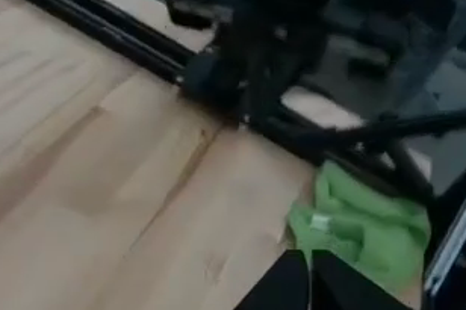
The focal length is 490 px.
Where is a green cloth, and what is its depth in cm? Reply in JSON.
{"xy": [369, 226], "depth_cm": 62.2}
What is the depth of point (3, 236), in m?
0.449
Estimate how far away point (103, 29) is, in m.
0.711
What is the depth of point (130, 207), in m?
0.533
